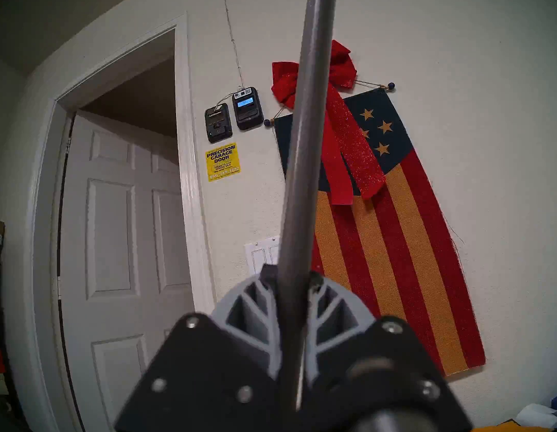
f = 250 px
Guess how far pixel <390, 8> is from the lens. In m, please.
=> ~0.204 m.
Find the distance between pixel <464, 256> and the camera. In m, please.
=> ~0.144 m.
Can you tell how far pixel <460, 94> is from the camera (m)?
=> ~0.167 m.
